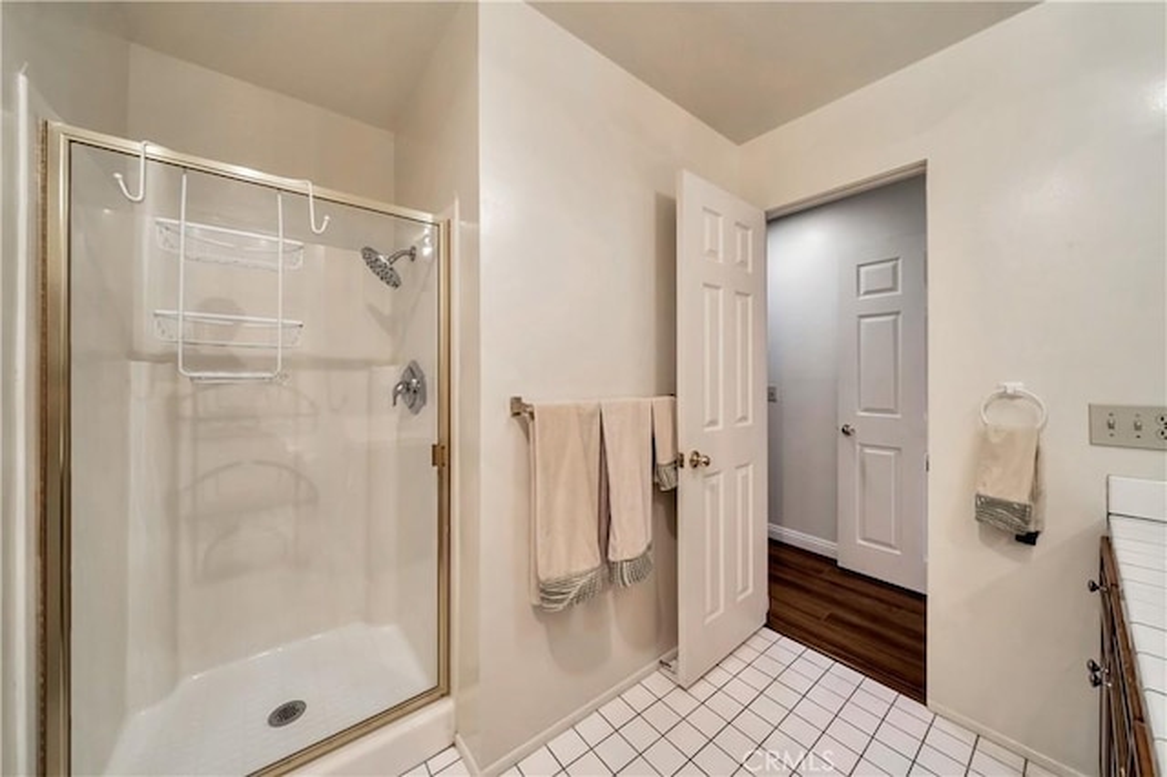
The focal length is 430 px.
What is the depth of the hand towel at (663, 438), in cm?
164.6
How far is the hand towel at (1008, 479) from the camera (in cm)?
132.2
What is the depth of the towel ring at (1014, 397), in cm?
136.3
